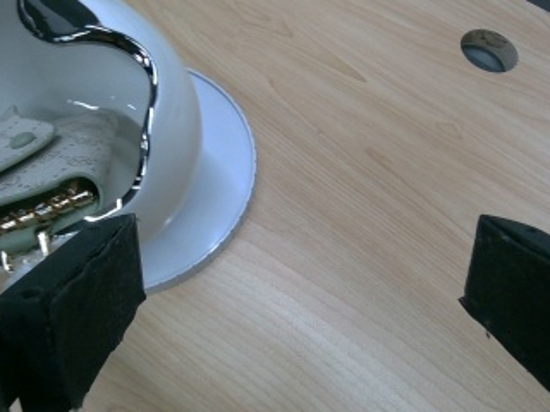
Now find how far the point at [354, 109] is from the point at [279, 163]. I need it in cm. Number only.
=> 7.6
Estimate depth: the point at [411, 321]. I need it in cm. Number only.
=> 22.0
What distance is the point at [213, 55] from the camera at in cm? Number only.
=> 29.1
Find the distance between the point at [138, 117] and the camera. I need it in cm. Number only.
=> 21.4
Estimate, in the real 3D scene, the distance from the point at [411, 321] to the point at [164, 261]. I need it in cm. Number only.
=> 14.8
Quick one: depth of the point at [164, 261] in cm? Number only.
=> 20.9
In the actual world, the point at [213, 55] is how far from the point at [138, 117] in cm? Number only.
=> 10.6
